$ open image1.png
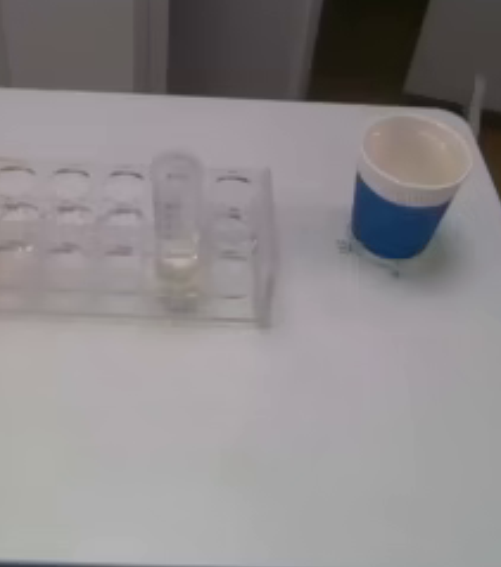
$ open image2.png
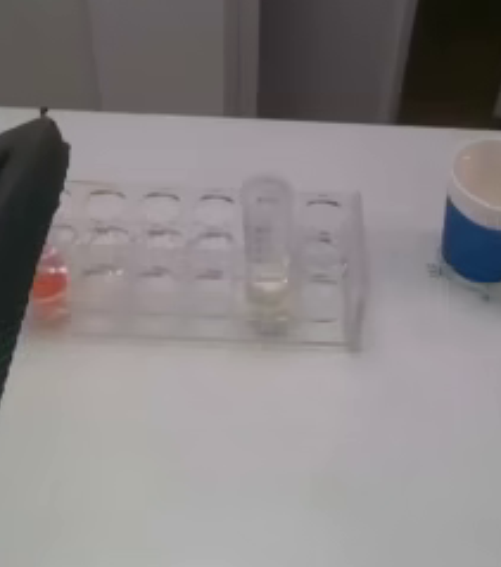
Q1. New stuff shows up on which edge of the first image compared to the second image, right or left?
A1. right

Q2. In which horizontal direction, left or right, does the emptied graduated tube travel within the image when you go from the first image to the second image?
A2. right

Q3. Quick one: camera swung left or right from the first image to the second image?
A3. left

